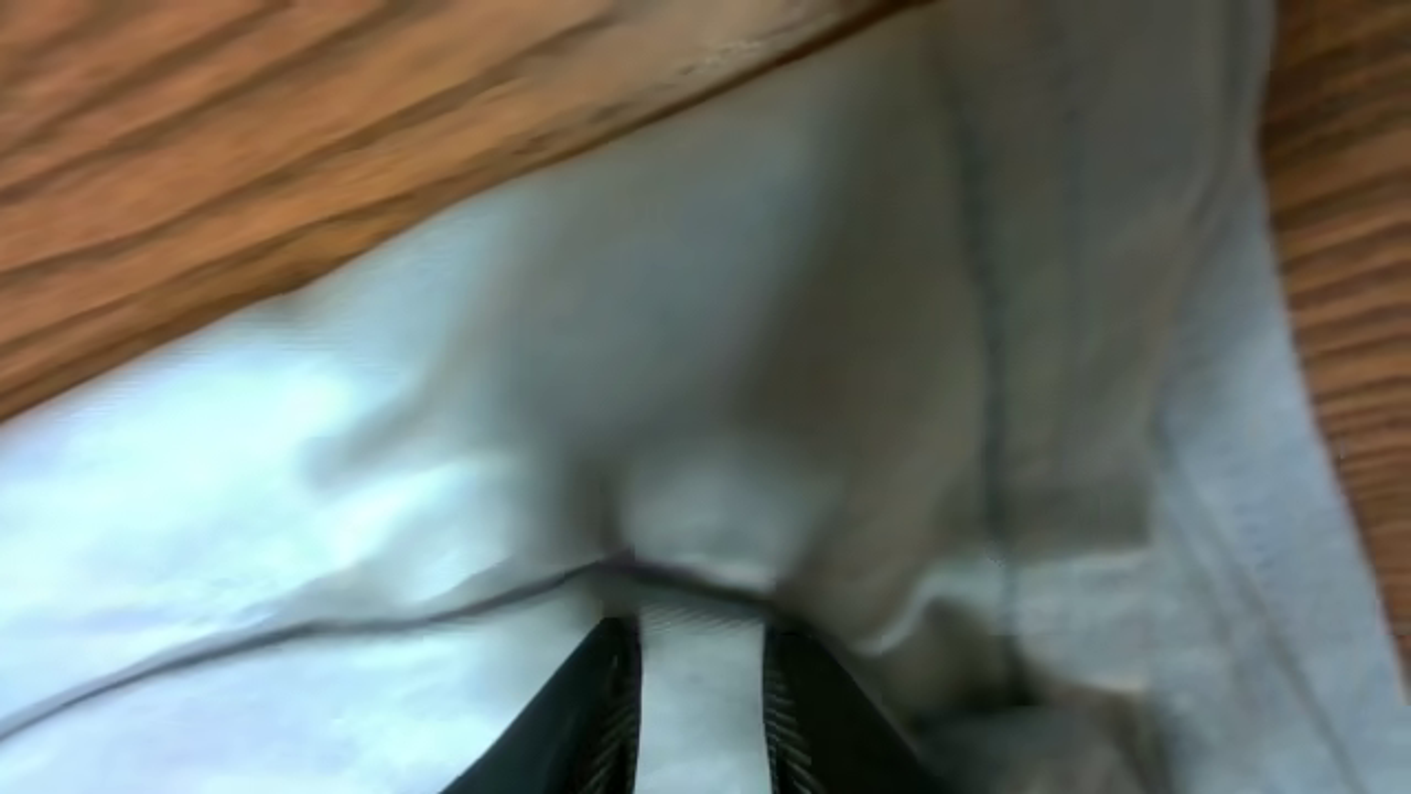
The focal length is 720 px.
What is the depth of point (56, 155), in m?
0.09
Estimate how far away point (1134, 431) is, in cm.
8.2
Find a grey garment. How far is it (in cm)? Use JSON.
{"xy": [845, 345], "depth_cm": 8.4}
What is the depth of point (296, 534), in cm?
11.2
